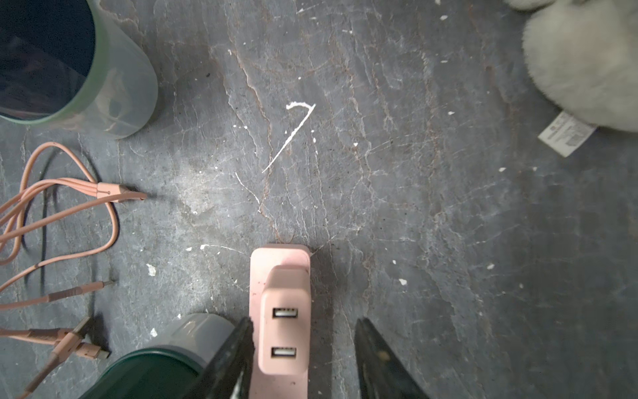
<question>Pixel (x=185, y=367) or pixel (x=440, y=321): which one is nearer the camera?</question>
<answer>pixel (x=185, y=367)</answer>
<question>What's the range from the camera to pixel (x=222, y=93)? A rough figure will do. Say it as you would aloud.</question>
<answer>eight inches</answer>
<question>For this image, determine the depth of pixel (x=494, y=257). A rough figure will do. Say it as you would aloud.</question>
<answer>seven inches</answer>
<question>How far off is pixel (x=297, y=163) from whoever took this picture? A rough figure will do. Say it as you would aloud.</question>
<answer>seven inches</answer>
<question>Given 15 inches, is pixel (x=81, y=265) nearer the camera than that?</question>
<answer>yes</answer>
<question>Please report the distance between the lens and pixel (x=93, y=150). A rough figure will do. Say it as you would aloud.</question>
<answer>eight inches</answer>
